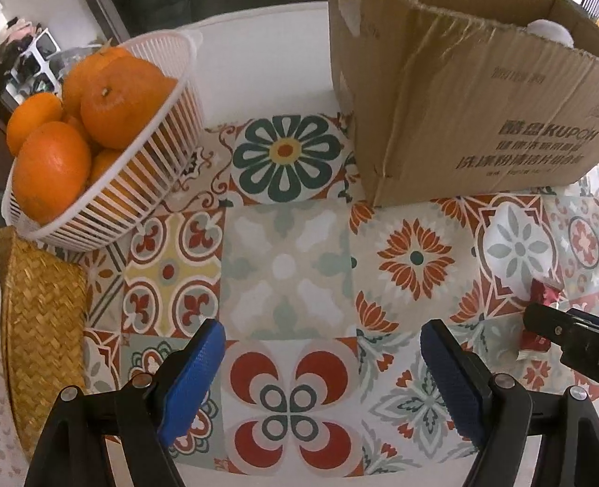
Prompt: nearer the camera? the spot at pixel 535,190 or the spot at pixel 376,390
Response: The spot at pixel 535,190 and the spot at pixel 376,390 differ in depth, and the closer of them is the spot at pixel 376,390.

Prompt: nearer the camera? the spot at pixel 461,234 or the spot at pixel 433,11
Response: The spot at pixel 461,234 and the spot at pixel 433,11 differ in depth, and the closer of them is the spot at pixel 433,11.

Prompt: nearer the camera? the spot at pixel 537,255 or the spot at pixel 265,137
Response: The spot at pixel 537,255 and the spot at pixel 265,137 differ in depth, and the closer of them is the spot at pixel 537,255.

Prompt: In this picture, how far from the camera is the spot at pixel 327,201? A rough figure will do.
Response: The picture puts the spot at pixel 327,201 at a depth of 8 in.

